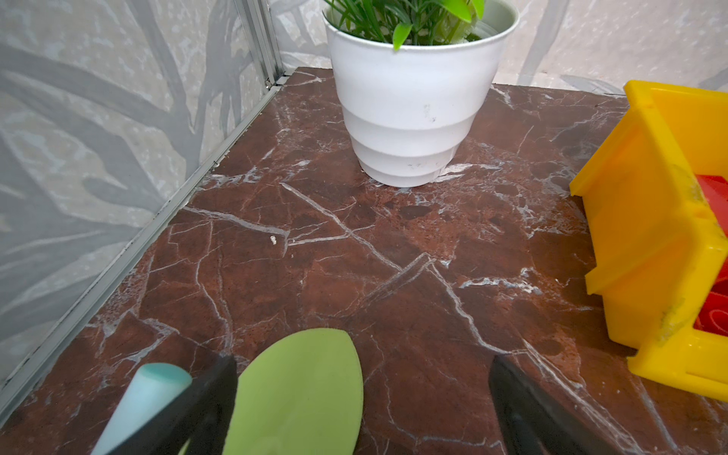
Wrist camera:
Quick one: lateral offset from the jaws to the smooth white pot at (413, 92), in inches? right: 1.3in
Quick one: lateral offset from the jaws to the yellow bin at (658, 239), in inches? right: 5.9in
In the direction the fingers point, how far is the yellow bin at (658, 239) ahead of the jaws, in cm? approximately 4.9cm
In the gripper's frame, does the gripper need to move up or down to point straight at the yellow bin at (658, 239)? up
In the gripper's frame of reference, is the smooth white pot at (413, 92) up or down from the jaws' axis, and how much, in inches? up: 3.4in
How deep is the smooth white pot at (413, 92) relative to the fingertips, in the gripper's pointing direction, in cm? approximately 11.1cm
